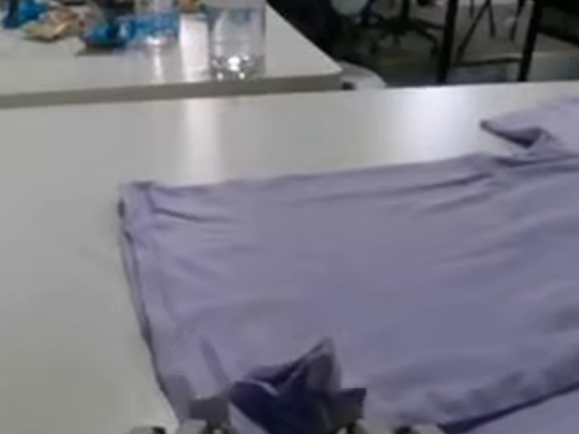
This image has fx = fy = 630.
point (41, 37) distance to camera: 88.3 cm
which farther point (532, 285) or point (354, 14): point (354, 14)
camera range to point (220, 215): 42.8 cm
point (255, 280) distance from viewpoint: 36.2 cm
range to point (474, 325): 33.2 cm
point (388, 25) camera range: 408.1 cm
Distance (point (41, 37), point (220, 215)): 60.4 cm
